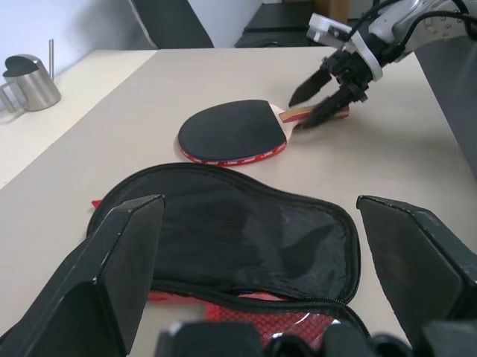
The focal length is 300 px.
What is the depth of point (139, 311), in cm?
7.7
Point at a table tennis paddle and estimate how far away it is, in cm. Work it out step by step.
Position in the image: (244, 132)
Edges: (178, 140), (295, 126)
Size in the image = sqrt((295 - 178)^2 + (140 - 126)^2) = 118 px
Actual size ≈ 16.3 cm
Depth = focal length * actual size / size in the image = 300 * 16.3 / 118 = 41.4 cm
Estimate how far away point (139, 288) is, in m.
0.077
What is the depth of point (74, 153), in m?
0.431
